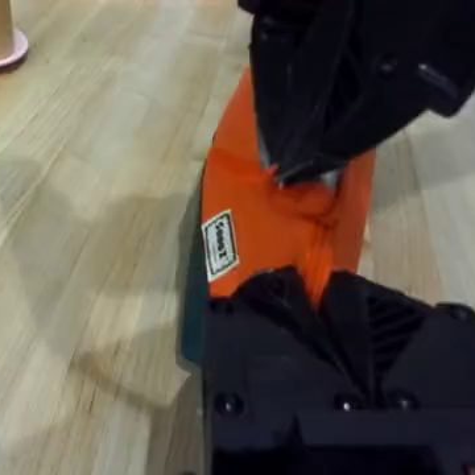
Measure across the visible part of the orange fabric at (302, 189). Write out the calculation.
Real size ≈ 7.9 cm
Edge pixels: (204, 180), (369, 196)
Apparent size = √((369 − 204)² + (196 − 180)²) = 166 px
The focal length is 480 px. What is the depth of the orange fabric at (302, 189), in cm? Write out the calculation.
Depth = focal length × real size / apparent size = 480 × 7.9 / 166 = 22.8 cm
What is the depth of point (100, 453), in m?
0.214
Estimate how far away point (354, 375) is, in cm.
14.0
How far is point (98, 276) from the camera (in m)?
0.278
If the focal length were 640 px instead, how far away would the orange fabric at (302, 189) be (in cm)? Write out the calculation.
Depth = focal length × real size / apparent size = 640 × 7.9 / 166 = 30.5 cm
